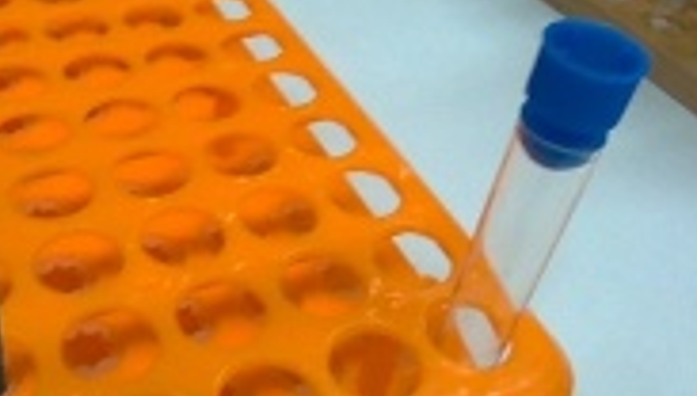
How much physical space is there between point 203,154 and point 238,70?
0.123 ft

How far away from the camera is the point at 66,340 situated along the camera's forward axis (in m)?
0.154

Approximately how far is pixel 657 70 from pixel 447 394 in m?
0.239

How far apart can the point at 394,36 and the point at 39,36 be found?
16.5cm

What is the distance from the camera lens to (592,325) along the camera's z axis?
9.60 inches

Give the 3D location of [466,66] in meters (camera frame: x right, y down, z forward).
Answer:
(0.048, -0.054, 0.340)

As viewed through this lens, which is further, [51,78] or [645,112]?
[645,112]

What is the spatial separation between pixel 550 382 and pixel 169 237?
0.085 meters

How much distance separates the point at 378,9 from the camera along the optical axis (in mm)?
366

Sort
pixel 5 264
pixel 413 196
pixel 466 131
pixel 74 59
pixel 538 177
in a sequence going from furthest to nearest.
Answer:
1. pixel 466 131
2. pixel 74 59
3. pixel 413 196
4. pixel 5 264
5. pixel 538 177

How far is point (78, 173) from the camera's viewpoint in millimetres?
188

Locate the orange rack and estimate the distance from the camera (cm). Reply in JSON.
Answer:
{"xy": [139, 226], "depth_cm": 17.8}

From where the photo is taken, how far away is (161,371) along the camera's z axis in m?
0.151

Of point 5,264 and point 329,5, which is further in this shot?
point 329,5

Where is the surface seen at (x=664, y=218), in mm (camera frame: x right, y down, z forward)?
(107, 7, 286)

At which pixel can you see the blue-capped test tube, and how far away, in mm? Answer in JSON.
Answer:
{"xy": [554, 184], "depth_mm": 137}

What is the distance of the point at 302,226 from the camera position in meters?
0.189

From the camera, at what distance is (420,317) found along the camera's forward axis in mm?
171

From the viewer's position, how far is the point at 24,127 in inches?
7.91
